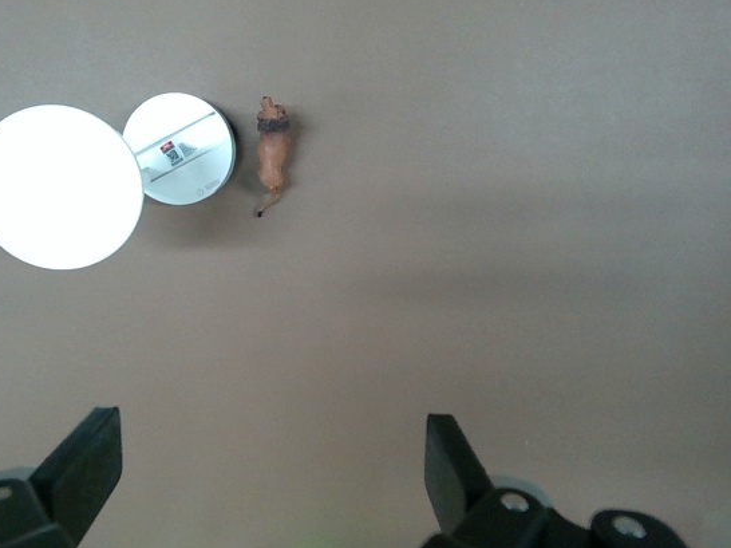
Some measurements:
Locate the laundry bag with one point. no laundry bag visible
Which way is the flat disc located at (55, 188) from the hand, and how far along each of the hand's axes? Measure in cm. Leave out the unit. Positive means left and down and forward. [+17.1, -8.6, +21.5]
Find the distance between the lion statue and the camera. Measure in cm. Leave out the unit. 53.2
